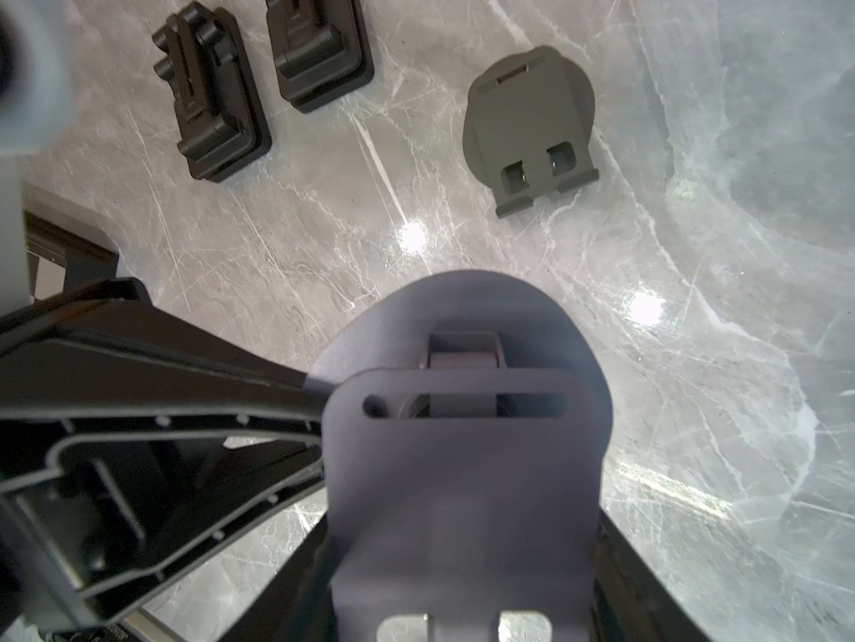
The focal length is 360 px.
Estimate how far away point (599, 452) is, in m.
0.078
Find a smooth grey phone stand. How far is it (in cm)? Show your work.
Location: (528, 121)
Endpoints: (503, 58), (555, 190)
Apparent size = √((555 - 503)² + (190 - 58)²) = 142 px
Real size ≈ 8.4 cm
Depth = focal length × real size / apparent size = 360 × 8.4 / 142 = 21.3 cm
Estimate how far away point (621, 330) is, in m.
0.227
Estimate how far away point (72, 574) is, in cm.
8.8
